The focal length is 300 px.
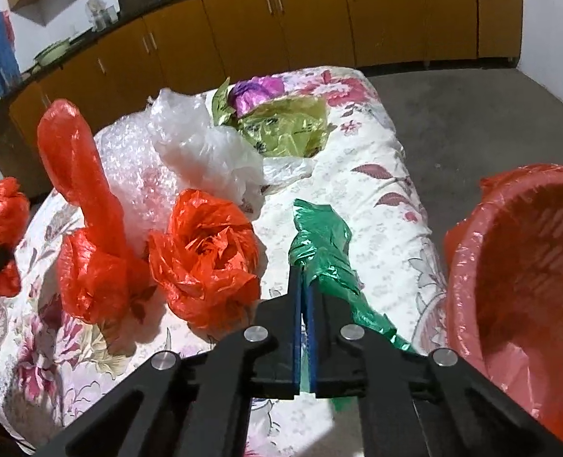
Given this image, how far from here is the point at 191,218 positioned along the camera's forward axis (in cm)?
20.1

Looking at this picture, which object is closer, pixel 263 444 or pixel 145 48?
pixel 263 444

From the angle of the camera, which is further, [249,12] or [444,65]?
[444,65]

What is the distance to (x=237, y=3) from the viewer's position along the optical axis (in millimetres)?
1209

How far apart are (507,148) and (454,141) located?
232mm

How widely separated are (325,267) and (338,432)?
9.1 cm

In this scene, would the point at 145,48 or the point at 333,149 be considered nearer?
the point at 333,149

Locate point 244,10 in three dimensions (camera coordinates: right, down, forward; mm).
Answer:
(-217, -1127, 1243)

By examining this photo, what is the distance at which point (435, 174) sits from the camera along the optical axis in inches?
36.22

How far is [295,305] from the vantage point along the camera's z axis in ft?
0.320

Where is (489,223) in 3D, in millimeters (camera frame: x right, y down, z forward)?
(150, 0, 178)

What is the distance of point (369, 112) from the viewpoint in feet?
1.063

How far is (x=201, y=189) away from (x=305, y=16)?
1.502m

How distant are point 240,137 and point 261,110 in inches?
3.06

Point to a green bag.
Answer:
(326, 248)

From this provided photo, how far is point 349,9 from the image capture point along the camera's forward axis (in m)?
1.208

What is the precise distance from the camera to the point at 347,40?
1.346m

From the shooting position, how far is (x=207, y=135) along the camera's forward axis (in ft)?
0.726
